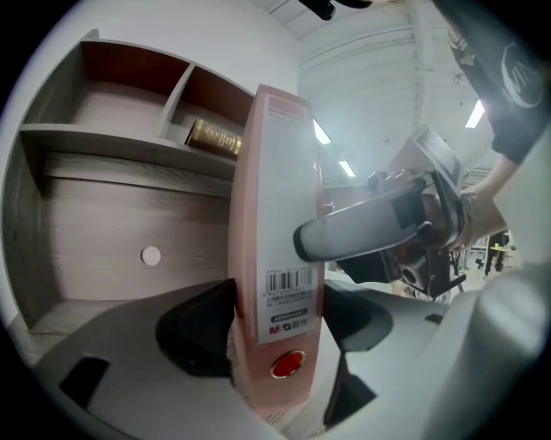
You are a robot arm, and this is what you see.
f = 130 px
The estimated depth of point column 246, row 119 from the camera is 13.9 inches.
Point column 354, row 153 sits 117.3 inches from the camera.
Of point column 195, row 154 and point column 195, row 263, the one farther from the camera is point column 195, row 263.
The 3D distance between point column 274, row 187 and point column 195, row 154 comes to 8.3 inches.
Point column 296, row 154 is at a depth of 3.3 inches.
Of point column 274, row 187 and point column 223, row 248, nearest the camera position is point column 274, row 187.
